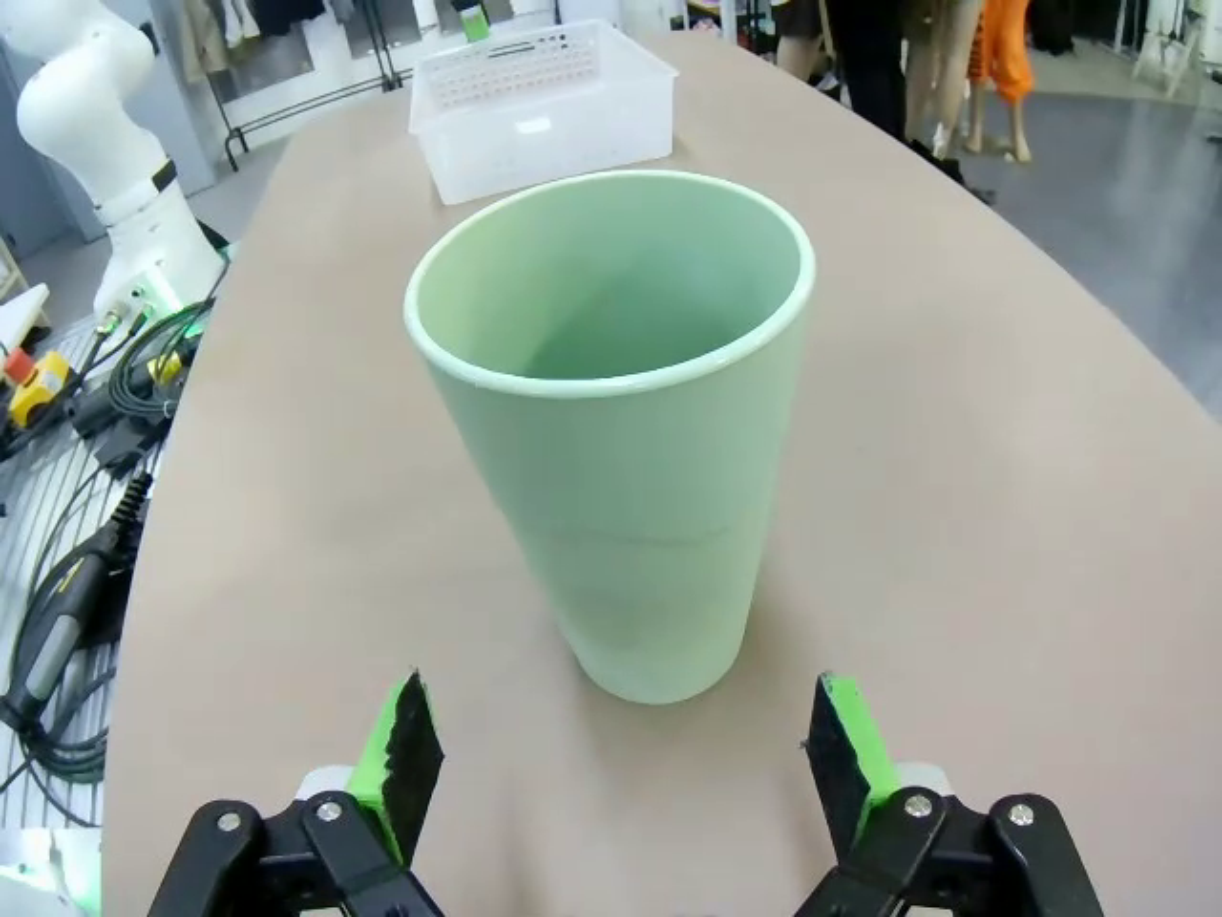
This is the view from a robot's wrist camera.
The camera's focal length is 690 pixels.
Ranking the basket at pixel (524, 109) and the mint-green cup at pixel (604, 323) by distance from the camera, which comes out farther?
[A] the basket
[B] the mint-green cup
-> A
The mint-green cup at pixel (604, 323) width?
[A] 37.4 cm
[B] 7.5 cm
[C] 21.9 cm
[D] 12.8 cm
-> B
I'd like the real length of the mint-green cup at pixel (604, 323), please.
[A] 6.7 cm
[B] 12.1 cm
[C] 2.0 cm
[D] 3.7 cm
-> B
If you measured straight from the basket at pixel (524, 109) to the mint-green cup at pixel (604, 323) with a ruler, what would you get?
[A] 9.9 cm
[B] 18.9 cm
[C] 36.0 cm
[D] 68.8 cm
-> C
